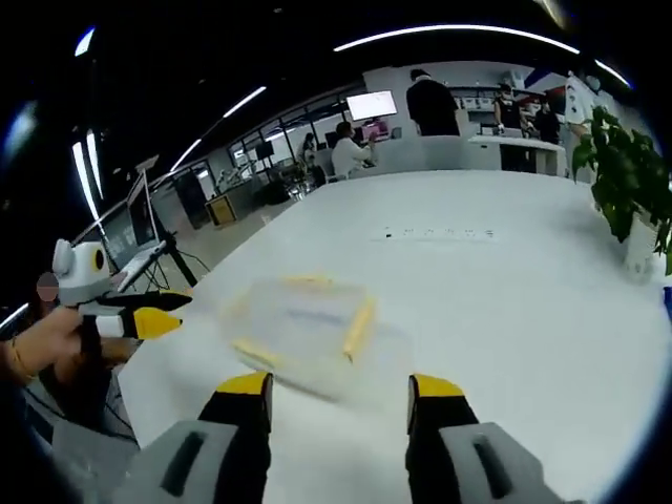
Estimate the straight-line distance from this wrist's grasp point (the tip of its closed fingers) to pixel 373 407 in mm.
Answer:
96

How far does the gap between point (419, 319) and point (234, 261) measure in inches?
19.90

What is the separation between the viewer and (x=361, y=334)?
258mm

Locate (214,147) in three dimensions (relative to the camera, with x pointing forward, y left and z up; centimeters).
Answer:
(464.8, 330.5, 323.7)

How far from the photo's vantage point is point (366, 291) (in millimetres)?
319

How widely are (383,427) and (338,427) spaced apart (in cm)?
4.3

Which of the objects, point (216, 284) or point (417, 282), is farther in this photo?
point (216, 284)

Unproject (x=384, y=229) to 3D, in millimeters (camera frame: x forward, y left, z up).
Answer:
(458, -101, 81)

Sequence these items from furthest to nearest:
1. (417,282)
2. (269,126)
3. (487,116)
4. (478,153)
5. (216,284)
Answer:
1. (269,126)
2. (487,116)
3. (478,153)
4. (216,284)
5. (417,282)

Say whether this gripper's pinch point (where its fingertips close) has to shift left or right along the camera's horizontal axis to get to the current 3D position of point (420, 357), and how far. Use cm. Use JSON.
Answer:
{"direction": "right", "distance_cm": 7.6}

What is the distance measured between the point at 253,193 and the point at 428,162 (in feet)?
13.722

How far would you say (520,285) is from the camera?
0.740ft

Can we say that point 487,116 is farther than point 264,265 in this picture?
Yes

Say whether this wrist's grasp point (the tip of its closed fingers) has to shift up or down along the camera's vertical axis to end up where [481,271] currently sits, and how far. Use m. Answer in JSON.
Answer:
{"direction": "up", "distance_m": 0.050}

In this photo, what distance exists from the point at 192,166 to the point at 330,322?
618.8 cm

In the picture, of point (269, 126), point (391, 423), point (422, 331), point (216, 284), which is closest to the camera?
point (391, 423)

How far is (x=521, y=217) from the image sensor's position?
0.342 meters

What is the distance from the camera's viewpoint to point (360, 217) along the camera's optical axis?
542 millimetres

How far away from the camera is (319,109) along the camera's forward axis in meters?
3.930

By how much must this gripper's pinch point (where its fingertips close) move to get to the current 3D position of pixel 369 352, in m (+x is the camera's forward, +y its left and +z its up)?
(0.107, -0.024, -0.040)

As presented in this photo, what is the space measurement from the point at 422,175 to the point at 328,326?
0.688 metres

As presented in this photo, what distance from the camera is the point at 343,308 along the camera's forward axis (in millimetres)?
305

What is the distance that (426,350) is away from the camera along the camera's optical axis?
0.695 ft

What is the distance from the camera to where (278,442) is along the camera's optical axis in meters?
0.165

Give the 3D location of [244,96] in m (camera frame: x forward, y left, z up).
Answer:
(3.086, 1.836, 3.381)

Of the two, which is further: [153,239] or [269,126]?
[269,126]

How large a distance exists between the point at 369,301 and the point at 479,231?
258mm
